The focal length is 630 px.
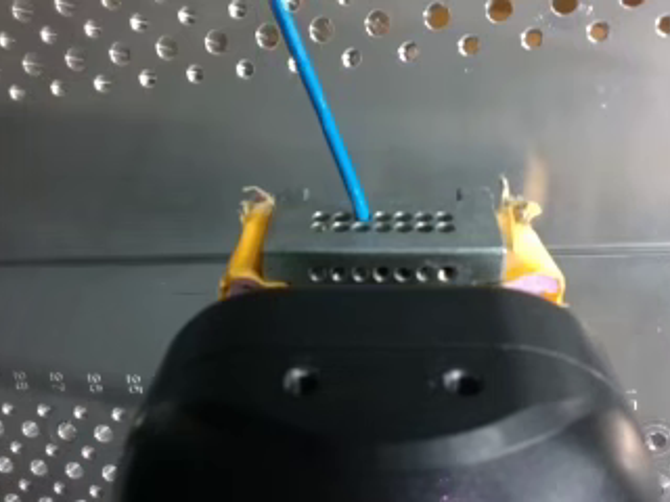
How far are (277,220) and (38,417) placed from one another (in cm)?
22.7

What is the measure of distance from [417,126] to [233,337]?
0.15 metres

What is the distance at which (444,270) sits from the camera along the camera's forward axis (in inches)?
4.72

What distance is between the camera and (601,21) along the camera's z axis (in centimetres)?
19.3

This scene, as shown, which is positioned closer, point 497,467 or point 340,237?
point 497,467

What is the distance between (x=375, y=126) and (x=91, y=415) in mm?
184

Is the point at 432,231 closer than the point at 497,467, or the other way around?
the point at 497,467

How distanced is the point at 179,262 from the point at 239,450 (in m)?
0.19

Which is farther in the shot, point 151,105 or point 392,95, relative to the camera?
point 151,105

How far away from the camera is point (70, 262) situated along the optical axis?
10.71 inches

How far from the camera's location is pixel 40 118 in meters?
0.26

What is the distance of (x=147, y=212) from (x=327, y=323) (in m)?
0.19

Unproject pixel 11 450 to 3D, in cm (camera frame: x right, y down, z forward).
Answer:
(-15.5, 9.6, 30.7)

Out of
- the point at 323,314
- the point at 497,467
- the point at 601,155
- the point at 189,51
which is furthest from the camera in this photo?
the point at 189,51

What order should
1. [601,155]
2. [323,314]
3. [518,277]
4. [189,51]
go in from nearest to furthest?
[323,314]
[518,277]
[601,155]
[189,51]

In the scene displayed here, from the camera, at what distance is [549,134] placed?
0.20 metres

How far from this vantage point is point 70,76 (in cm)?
25.1

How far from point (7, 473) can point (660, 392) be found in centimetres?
29.5

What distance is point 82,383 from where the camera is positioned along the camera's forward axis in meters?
0.29

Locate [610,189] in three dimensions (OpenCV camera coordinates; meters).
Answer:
(0.091, -0.020, 0.204)

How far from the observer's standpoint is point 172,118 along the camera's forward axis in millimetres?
243

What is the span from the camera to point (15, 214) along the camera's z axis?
27.4cm

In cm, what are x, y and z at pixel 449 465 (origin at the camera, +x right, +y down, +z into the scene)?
(1.2, 2.3, 6.7)
